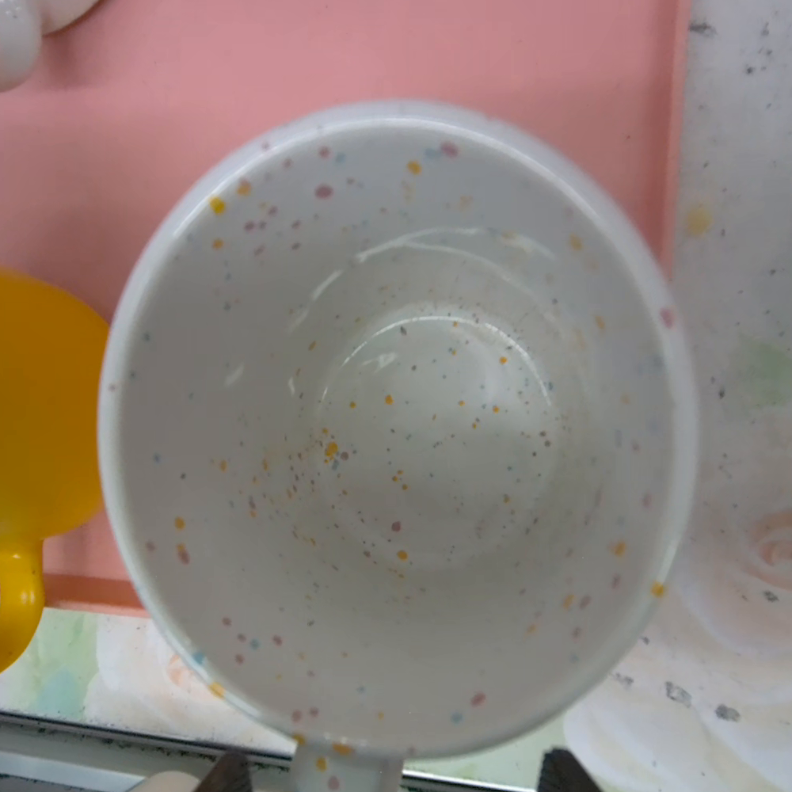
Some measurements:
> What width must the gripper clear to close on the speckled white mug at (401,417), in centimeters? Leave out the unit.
9
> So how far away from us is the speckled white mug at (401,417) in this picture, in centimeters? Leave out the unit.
17
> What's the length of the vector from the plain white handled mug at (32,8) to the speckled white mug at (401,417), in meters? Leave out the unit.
0.16
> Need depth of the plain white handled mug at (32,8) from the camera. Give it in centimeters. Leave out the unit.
16
